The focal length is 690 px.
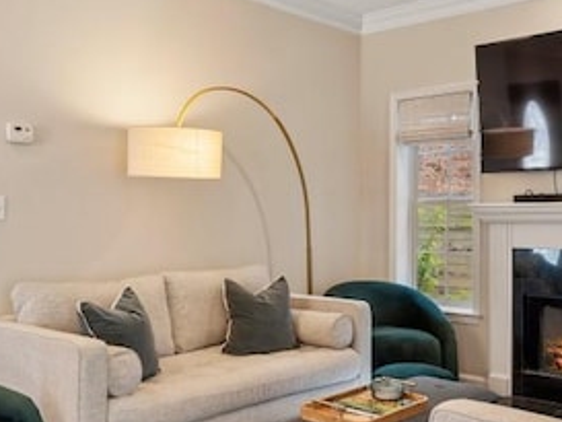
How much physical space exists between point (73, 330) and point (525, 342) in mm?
2860

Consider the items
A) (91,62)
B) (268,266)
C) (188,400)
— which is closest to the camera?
(188,400)

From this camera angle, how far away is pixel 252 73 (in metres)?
4.76

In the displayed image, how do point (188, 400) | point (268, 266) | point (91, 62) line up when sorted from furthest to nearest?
point (268, 266)
point (91, 62)
point (188, 400)

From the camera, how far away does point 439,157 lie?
513cm

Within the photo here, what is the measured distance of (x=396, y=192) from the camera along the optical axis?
526cm

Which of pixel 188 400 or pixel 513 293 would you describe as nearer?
pixel 188 400

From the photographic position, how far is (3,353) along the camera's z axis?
10.1 feet

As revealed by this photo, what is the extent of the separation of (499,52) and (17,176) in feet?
10.2

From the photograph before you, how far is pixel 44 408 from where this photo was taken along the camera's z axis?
2.87 m

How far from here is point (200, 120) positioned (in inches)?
174

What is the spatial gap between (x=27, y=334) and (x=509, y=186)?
3.20m

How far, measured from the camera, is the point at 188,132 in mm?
3828

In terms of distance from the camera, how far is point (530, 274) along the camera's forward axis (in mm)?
4443

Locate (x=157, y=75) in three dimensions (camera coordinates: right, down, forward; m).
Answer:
(-0.73, -0.80, 4.16)

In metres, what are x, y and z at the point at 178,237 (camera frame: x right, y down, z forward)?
(-0.63, 0.17, 4.26)

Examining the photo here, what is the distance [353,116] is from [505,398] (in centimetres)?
240

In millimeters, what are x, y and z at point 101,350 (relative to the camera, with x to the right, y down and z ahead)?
(-723, 568, 2787)

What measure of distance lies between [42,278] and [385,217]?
2695 mm

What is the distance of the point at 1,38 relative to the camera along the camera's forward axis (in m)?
3.47

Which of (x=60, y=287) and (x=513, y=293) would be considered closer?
(x=60, y=287)

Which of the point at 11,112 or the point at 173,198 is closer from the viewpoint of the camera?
the point at 11,112

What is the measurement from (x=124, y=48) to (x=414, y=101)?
223 centimetres
